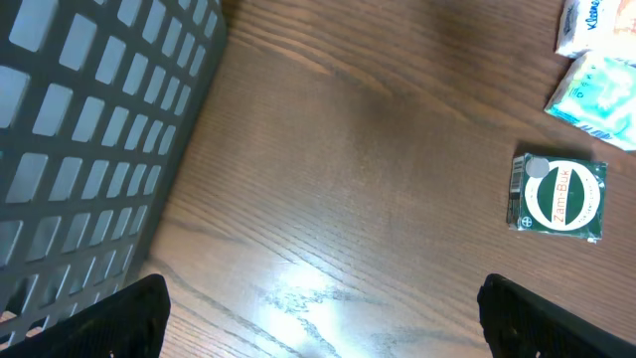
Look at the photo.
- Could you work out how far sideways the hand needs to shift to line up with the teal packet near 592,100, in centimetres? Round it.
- Right by 22 centimetres
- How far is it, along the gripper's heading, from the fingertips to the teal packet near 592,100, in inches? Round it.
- Roughly 7 inches
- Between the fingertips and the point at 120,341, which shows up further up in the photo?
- The fingertips
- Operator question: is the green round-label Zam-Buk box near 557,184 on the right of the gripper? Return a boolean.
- True
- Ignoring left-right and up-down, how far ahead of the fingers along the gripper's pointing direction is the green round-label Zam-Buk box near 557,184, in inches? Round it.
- Roughly 6 inches
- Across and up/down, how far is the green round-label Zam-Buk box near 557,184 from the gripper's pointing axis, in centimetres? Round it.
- Right by 19 centimetres, then down by 4 centimetres
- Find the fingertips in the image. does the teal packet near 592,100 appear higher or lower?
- Higher
